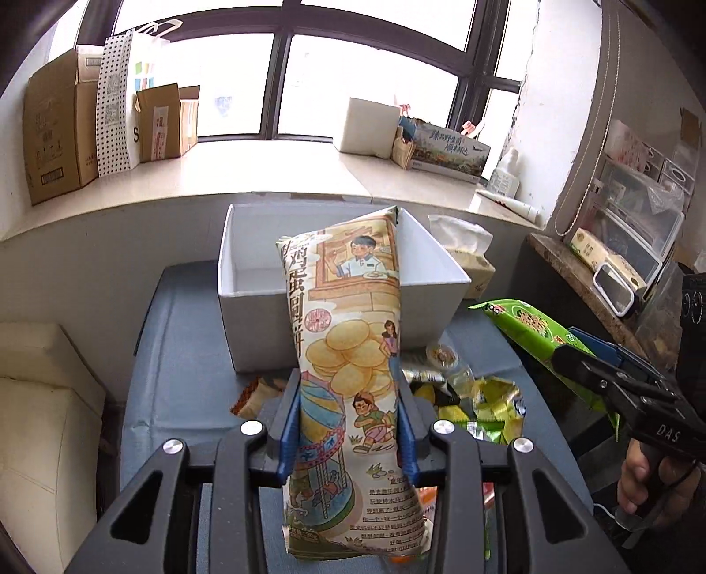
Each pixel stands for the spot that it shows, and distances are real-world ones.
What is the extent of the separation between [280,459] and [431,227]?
1.429 feet

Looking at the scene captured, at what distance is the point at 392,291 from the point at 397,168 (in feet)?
2.293

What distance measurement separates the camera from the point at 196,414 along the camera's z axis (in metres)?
0.247

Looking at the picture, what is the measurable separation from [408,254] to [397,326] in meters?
0.354

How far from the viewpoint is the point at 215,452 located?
6.7cm

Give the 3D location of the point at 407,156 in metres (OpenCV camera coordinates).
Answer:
(0.167, -0.416, 0.661)

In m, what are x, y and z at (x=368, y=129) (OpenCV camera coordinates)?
(0.059, -0.517, 0.674)

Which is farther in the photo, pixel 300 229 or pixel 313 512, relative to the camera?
pixel 300 229

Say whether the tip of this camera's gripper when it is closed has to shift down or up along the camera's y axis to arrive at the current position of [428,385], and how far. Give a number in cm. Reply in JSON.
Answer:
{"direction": "down", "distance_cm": 4.9}

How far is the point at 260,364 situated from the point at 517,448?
0.285m

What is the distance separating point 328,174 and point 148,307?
470 millimetres

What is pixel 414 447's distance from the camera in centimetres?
7.3

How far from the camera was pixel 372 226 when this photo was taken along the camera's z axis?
14.0cm

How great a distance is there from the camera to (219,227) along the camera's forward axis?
1.336 feet

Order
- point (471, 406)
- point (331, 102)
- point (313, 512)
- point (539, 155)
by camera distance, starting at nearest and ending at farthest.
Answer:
point (313, 512), point (471, 406), point (539, 155), point (331, 102)

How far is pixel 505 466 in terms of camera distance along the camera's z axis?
0.061m

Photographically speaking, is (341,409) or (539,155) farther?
(539,155)

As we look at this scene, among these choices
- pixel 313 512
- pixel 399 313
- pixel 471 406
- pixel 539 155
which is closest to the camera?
pixel 313 512

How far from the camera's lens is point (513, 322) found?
0.513 ft

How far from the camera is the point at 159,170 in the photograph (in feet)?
1.462

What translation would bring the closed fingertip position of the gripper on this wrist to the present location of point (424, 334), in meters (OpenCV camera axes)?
(0.106, 0.004, 0.232)

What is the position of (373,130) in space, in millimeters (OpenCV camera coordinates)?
(74, -519, 678)

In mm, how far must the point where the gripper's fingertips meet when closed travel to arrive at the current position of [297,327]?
37

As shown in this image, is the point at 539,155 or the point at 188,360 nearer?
the point at 188,360

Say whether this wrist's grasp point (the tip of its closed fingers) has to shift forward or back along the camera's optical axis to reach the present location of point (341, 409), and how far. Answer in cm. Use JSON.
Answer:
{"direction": "back", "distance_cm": 3.7}

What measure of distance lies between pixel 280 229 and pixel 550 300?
1.071m

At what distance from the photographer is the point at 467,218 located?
526 mm
